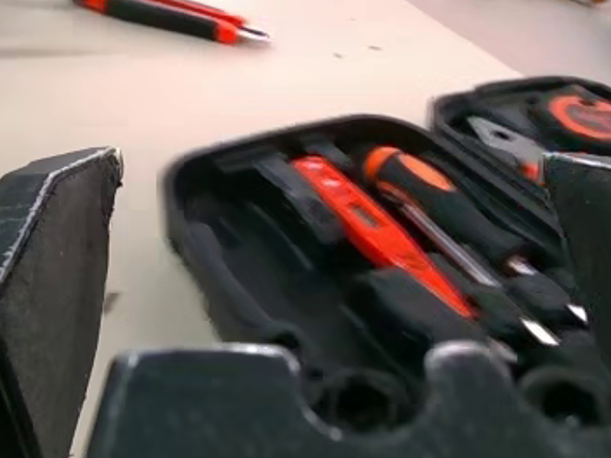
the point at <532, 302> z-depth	25.3 cm
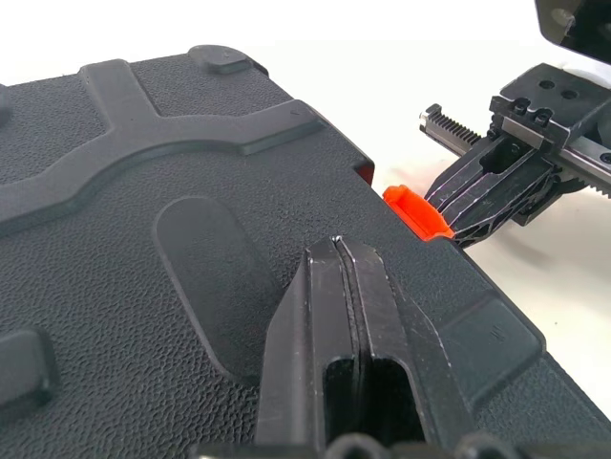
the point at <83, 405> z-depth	7.9 cm
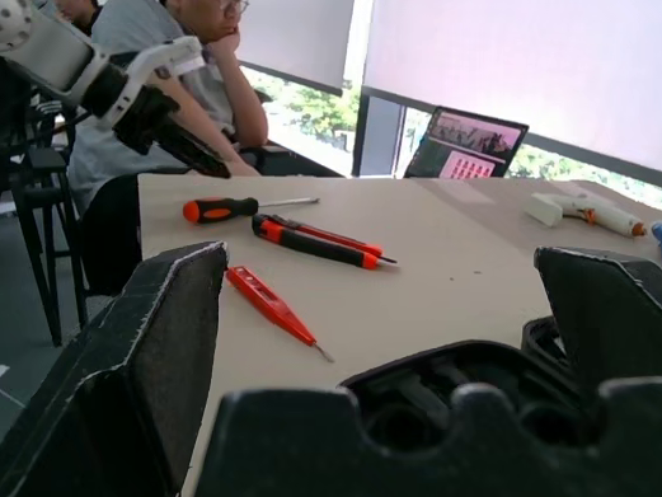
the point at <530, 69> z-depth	109.2 cm
